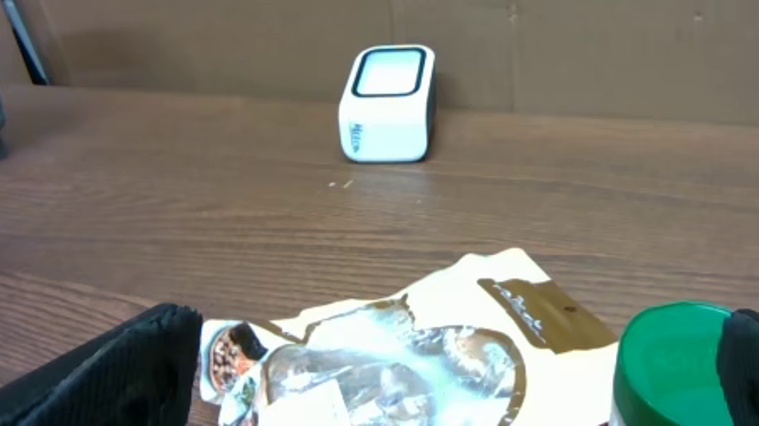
Input: Benchmarked against the white barcode scanner, is the green-lidded jar farther or closer from the viewer's standpoint?
Output: closer
Input: Left or right: which way does the green-lidded jar travel to reach the white barcode scanner in this shot?
Output: left
Input: Looking at this image, is the white barcode scanner too wide for a gripper whose fingers open to 24 cm?
Output: No
